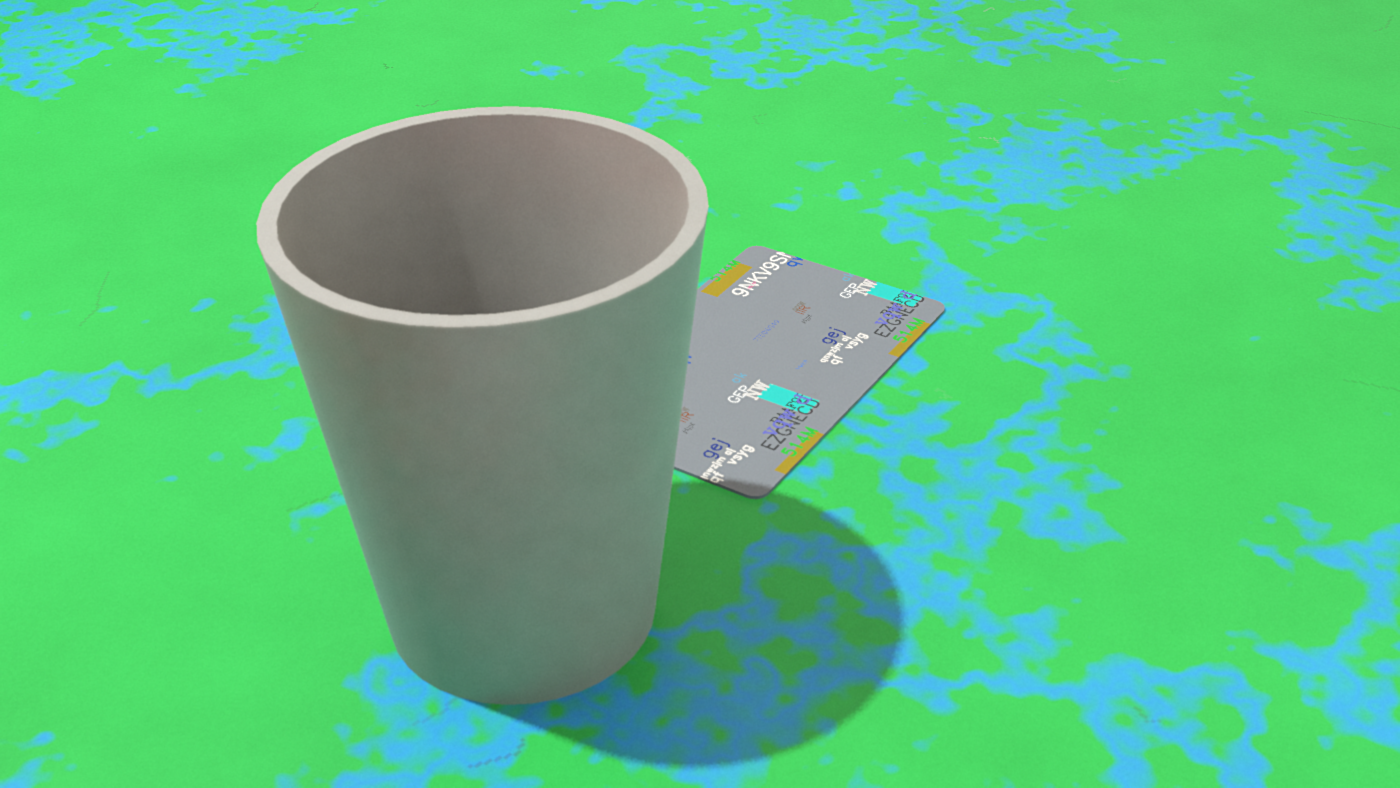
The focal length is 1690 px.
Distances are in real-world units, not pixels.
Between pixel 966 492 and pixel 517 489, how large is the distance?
0.116 meters

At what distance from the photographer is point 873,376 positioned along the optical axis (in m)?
0.373

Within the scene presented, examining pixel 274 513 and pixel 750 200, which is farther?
pixel 750 200

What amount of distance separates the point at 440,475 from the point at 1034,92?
290mm

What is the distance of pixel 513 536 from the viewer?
265mm

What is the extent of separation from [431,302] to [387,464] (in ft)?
0.168

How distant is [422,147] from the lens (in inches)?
11.41

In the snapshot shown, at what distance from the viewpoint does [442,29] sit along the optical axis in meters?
0.533

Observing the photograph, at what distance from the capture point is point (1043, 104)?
0.485m

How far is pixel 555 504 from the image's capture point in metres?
0.263

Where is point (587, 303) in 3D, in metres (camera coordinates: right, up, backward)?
(-0.016, 0.013, -0.240)

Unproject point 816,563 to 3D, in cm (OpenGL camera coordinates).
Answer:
(2.2, -3.2, -32.3)

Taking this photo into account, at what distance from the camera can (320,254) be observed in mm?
279

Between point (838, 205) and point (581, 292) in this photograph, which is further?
point (838, 205)

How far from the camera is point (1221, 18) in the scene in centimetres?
53.4

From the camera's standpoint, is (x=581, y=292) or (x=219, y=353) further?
(x=219, y=353)

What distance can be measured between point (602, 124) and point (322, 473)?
0.106m
